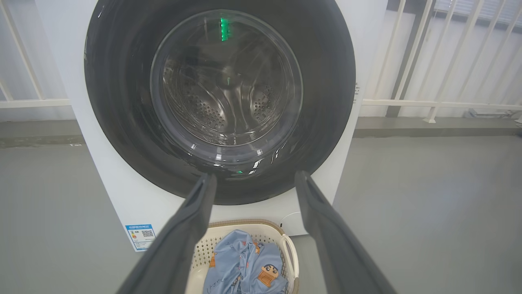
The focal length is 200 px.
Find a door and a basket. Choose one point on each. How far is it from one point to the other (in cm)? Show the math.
Door: at (122, 101), depth ≈ 34.0 cm
Basket: at (267, 233), depth ≈ 51.3 cm
Difference across the image ≈ 39.6 cm
Depth difference = 51.3 - 34.0 = 17.3 cm
Total distance = √(difference across the image² + depth difference²) = √(39.6² + 17.3²) = 43.2 cm
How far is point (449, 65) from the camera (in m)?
1.220
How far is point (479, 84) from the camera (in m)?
1.307
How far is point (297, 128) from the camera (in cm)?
42.5
